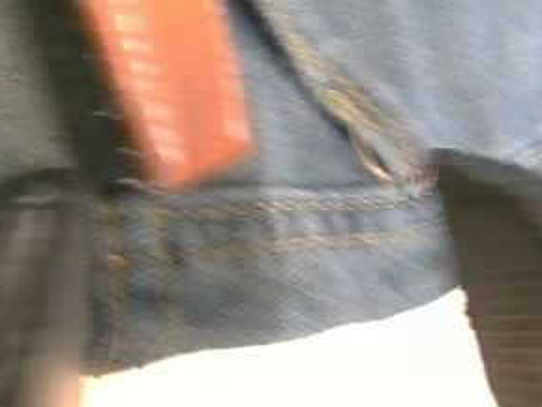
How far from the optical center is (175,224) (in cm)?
11.1

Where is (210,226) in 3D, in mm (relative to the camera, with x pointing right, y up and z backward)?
(-9, -3, -116)

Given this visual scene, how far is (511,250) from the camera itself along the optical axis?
0.082m

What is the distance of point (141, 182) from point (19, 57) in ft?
0.080

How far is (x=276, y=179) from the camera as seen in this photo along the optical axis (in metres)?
0.126

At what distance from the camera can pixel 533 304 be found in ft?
0.257

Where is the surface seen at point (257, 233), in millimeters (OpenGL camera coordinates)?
(-2, -5, -122)

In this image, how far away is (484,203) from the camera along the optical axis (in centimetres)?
8.7

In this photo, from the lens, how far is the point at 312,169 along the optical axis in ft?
0.437

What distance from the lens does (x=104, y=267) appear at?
105mm

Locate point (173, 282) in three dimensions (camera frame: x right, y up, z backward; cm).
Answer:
(-1.5, -1.2, -11.3)

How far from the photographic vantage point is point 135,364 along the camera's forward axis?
0.370 ft

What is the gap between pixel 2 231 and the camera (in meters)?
0.071
